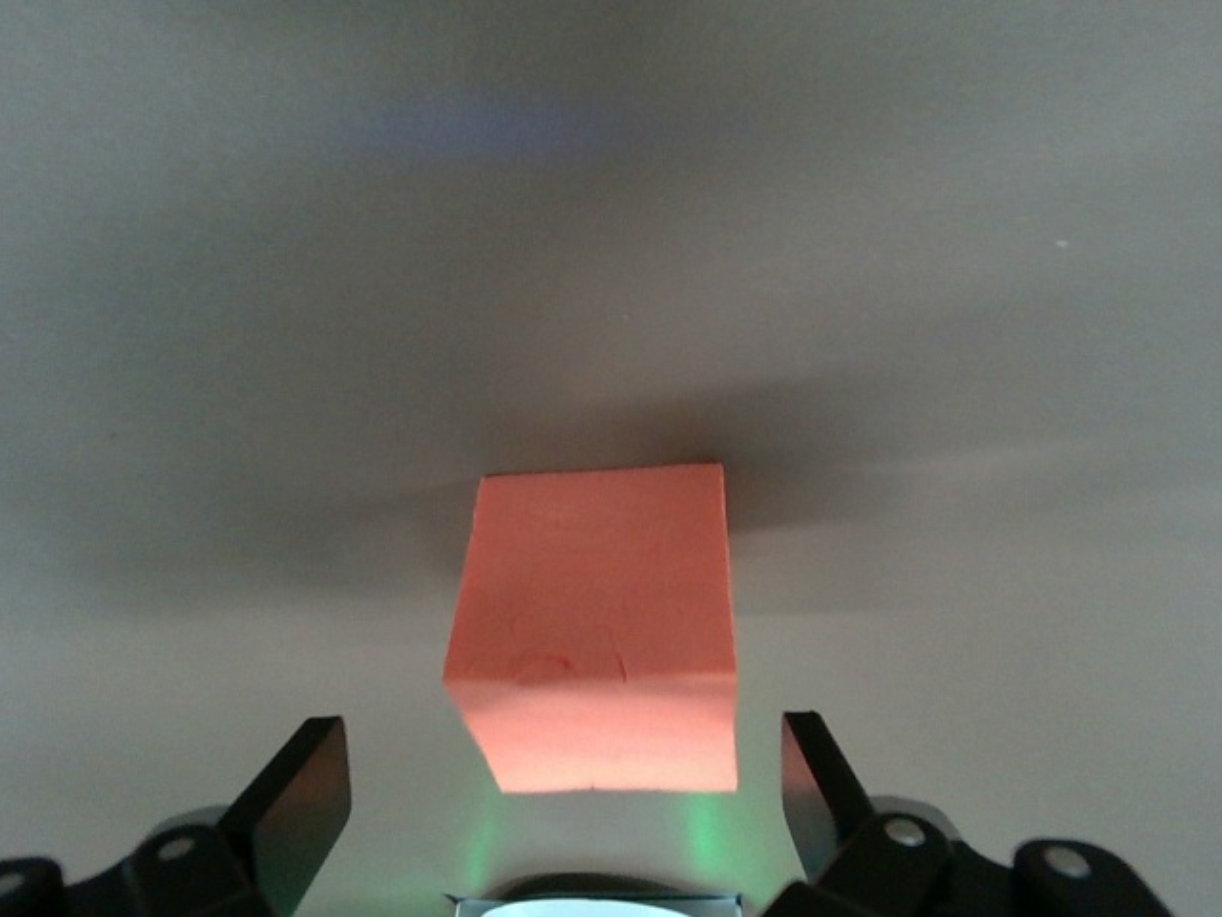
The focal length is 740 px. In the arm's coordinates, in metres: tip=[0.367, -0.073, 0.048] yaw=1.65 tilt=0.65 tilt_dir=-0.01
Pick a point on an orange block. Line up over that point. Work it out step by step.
Orange block: at (592, 677)
Where the gripper would land: (568, 721)
Gap right in the picture ≈ 0.006 m
Gap up in the picture ≈ 0.018 m
Picture right, in the arm's axes = (cos(yaw), sin(yaw)) = (cos(1.65), sin(1.65)) = (-0.079, 0.997)
Picture up, in the arm's axes = (-sin(yaw), cos(yaw)) = (-0.997, -0.079)
Move = gap right * picture right + gap up * picture up = 0.006 * (-0.079, 0.997) + 0.018 * (-0.997, -0.079) = (-0.018, 0.005) m
New position = tip + move = (0.367, -0.073) + (-0.018, 0.005) = (0.349, -0.068) m
Length of the move = sqrt((-0.018)^2 + 0.005^2) = 0.019 m
Lined up before the move (within 0.02 m)? 0.019 < 0.02, so yes
